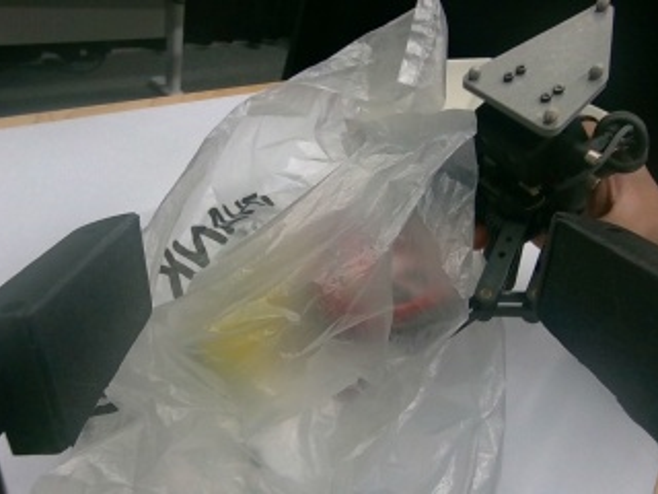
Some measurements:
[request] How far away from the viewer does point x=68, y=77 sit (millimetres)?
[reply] Maybe 1838 mm.
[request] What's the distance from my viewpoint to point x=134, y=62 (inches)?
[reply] Roughly 83 in.
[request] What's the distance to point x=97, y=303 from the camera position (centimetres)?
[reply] 7 cm or so.
